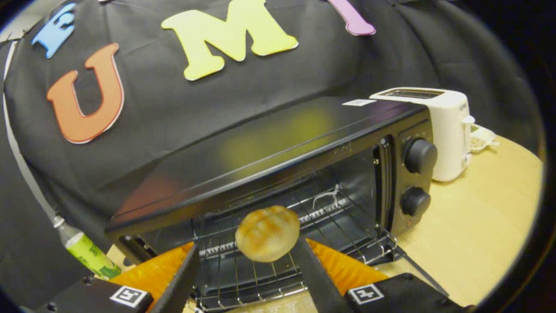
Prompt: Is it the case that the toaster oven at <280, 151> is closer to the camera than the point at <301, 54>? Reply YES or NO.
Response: YES.

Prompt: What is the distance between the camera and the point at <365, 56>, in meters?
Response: It's roughly 0.570 m from the lens.

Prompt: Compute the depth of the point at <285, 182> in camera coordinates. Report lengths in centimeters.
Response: Around 13.4 cm.

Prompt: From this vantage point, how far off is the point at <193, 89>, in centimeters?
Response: 45.9 cm, roughly.

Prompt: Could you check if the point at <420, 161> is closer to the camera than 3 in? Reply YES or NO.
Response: NO.

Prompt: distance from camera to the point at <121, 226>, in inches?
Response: Approximately 4.5 in.

